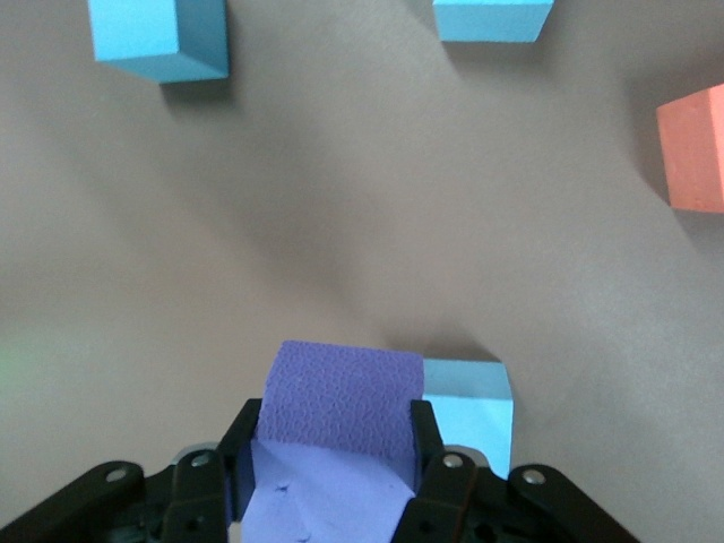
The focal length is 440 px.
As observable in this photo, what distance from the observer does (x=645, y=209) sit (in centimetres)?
27.7

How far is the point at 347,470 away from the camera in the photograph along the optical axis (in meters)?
0.135

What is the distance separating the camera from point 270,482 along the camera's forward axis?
13.9 cm

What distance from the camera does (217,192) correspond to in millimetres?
336

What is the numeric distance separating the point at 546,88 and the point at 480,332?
6.56 inches

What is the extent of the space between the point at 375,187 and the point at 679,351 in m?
0.232

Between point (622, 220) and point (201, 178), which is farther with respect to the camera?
point (201, 178)

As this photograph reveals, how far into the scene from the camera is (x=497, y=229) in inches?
11.74

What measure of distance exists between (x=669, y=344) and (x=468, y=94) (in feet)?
0.697

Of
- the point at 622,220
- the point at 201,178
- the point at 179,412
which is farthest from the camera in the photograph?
the point at 179,412

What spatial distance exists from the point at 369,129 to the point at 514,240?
0.125 meters

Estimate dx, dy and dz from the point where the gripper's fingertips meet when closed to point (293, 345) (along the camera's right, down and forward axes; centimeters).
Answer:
(-1.9, -3.4, 1.7)

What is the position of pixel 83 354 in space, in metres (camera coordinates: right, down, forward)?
(-0.256, 0.071, 0.393)

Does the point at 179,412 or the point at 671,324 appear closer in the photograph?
the point at 671,324

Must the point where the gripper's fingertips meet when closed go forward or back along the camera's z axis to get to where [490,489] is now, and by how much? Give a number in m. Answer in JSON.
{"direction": "back", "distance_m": 0.054}

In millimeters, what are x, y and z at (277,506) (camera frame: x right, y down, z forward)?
(-29, 75, 142)

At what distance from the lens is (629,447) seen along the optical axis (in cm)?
30.8

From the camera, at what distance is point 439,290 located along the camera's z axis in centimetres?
31.5

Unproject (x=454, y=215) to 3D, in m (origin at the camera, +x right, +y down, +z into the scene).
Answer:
(0.061, -0.042, 0.302)

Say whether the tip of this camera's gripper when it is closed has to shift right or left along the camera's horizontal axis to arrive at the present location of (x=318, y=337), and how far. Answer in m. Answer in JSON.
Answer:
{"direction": "left", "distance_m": 0.026}

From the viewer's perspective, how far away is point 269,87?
0.312m

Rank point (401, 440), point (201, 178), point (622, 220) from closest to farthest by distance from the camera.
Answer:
point (401, 440) < point (622, 220) < point (201, 178)

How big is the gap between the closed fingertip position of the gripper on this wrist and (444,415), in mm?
122

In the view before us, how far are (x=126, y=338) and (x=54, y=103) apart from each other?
201mm

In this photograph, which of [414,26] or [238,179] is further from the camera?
[238,179]

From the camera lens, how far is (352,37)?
29.4cm

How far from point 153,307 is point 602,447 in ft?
1.202
